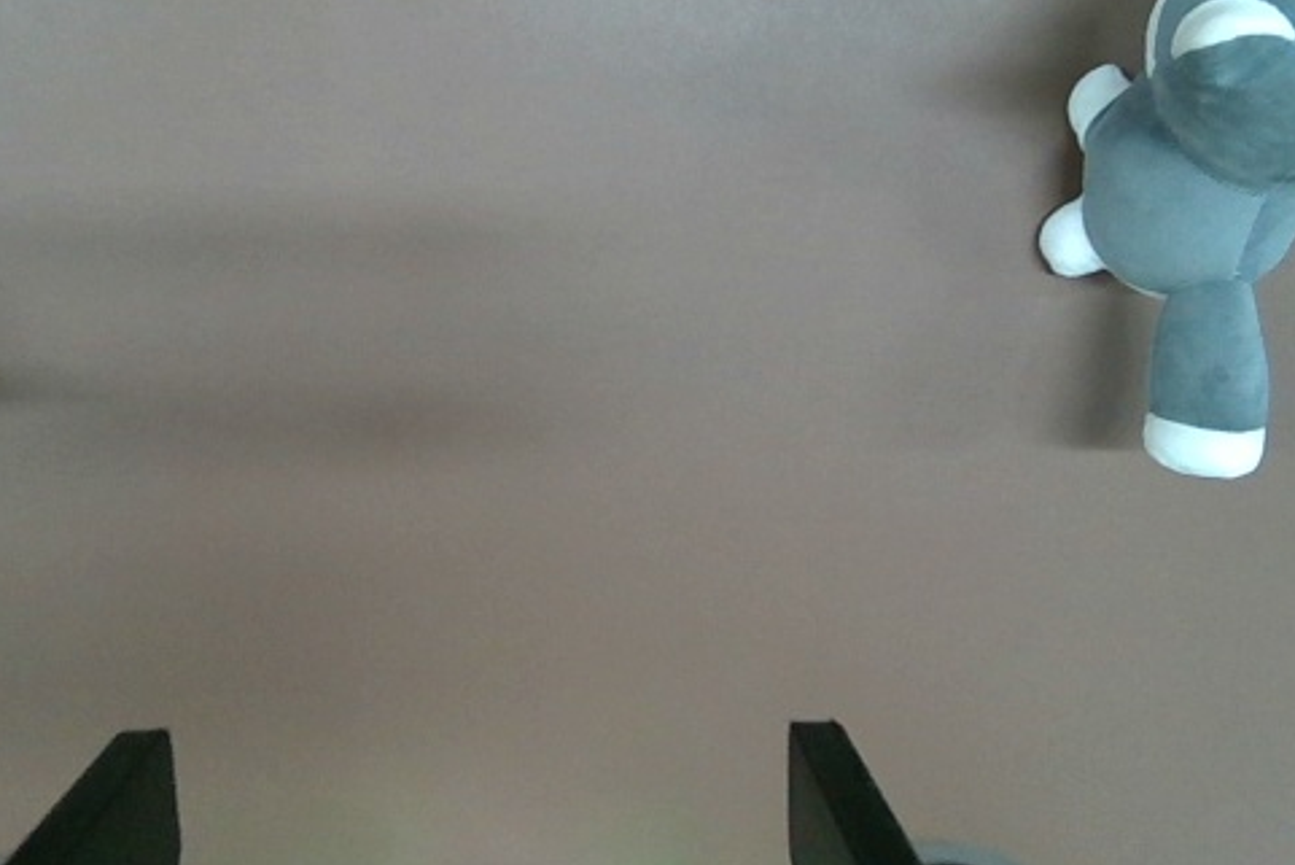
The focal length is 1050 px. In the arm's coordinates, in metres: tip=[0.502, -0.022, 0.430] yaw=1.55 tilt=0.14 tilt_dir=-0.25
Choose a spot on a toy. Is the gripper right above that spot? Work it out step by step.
Toy: pixel (1274, 87)
Going straight down, the gripper lands at: (550, 273)
Gap right in the image ~ 0.290 m
Gap up in the image ~ 0.098 m
Image right, in the arm's axes = (cos(yaw), sin(yaw)) = (cos(1.55), sin(1.55)) = (0.021, 1.000)
Image up, in the arm's axes = (-sin(yaw), cos(yaw)) = (-1.000, 0.021)
Move = gap right * image right + gap up * image up = 0.290 * (0.021, 1.000) + 0.098 * (-1.000, 0.021) = (-0.092, 0.292) m
Target = tip + move = (0.502, -0.022) + (-0.092, 0.292) = (0.410, 0.270) m
Distance to move = sqrt((-0.092)**2 + 0.292**2) = 0.306 m
Lined up (within 0.02 m)? 0.306 >= 0.02, so no
